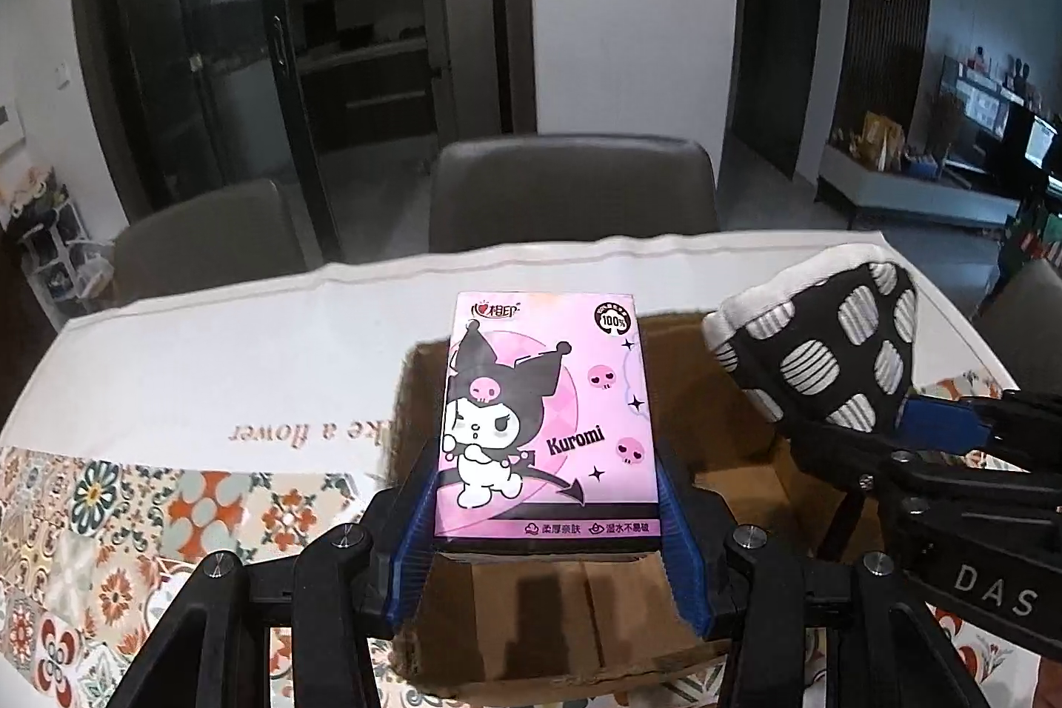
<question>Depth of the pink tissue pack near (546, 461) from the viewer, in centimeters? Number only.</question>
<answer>9.9</answer>
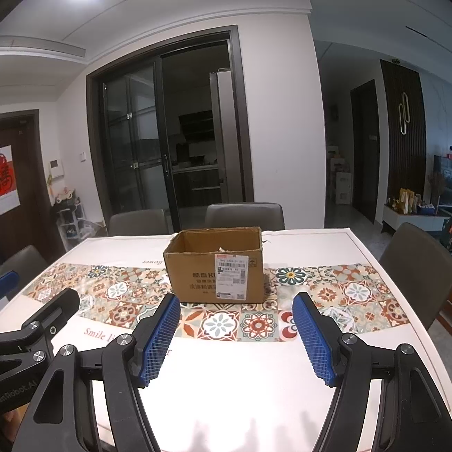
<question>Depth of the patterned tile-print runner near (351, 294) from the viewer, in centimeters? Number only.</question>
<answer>50.2</answer>
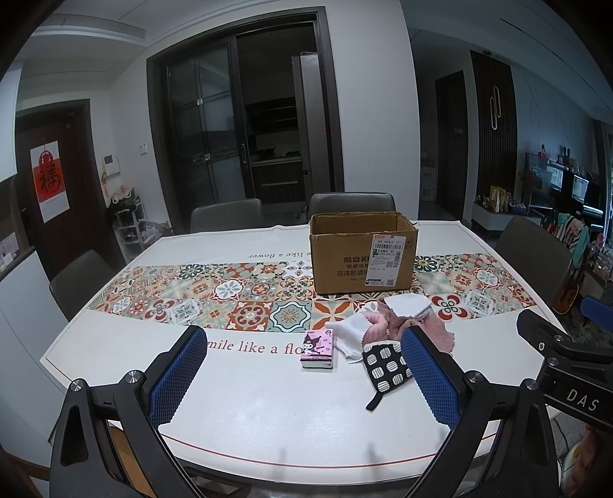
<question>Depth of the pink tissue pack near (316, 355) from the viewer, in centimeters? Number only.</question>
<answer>36.6</answer>
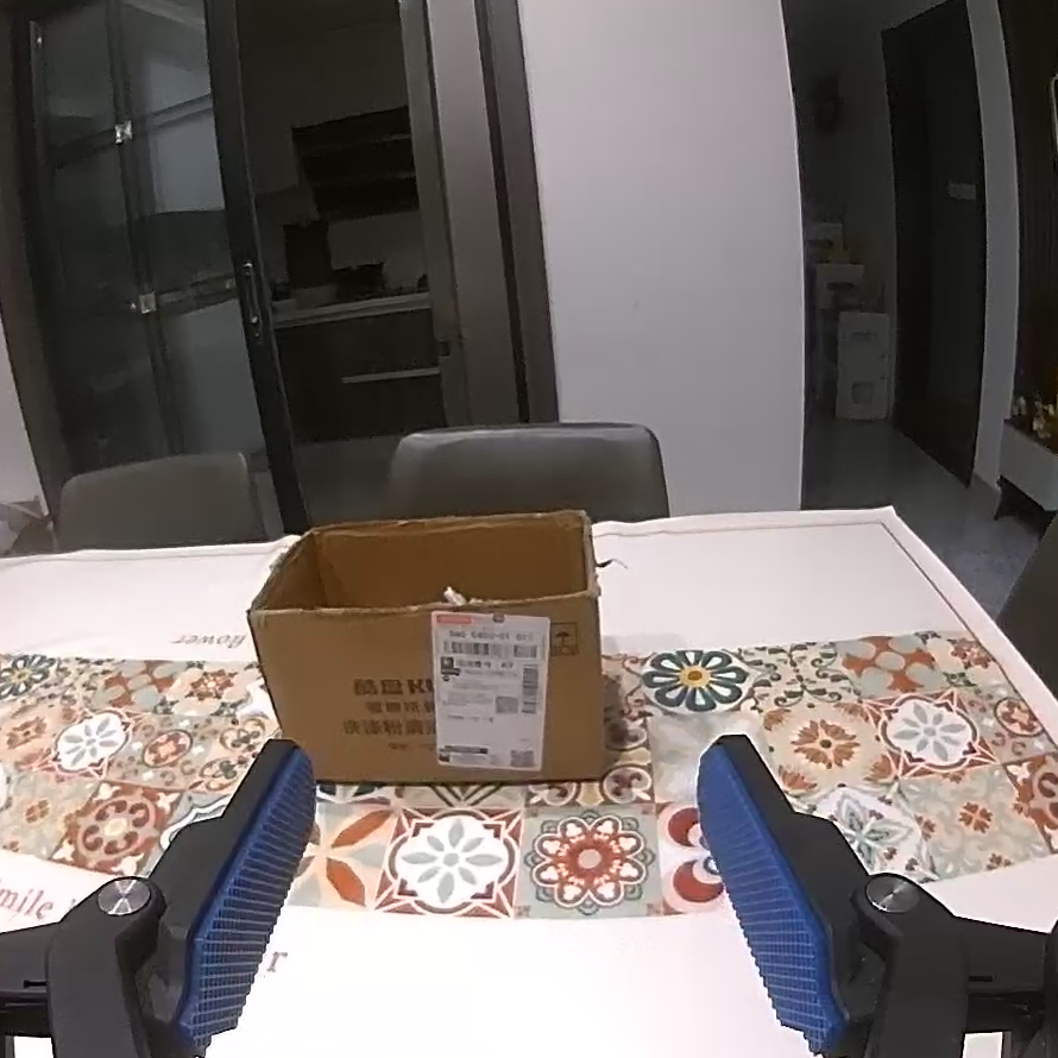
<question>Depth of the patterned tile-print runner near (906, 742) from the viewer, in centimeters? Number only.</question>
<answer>48.9</answer>
